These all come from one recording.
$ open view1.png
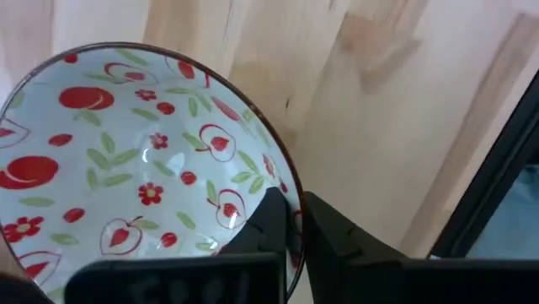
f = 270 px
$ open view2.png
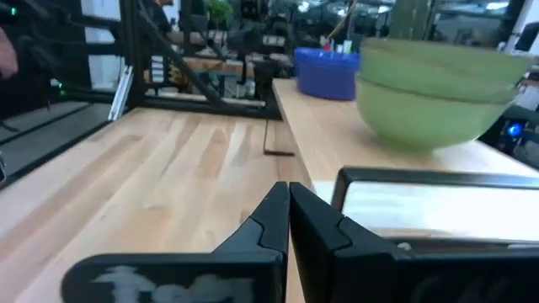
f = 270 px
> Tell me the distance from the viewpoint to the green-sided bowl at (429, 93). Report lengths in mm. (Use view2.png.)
About 184 mm from the camera.
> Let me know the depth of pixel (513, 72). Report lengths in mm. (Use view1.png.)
I'd estimate 130 mm.
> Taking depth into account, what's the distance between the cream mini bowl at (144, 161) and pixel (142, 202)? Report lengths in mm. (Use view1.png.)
Looks like 21 mm.
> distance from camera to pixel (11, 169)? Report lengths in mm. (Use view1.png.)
Approximately 99 mm.
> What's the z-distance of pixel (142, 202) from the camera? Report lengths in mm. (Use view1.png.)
Maybe 135 mm.
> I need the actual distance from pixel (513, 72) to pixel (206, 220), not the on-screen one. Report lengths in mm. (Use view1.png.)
It comes to 167 mm.
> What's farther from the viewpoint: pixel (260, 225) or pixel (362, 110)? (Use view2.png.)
Pixel (362, 110) is deeper.
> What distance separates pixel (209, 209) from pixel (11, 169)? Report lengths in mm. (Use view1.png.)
Close to 79 mm.
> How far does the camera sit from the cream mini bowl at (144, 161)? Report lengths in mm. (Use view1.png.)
It's 133 mm away.
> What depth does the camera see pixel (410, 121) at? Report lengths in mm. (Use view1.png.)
I'd say 139 mm.
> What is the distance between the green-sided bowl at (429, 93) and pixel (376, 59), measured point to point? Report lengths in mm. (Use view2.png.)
That's roughly 45 mm.
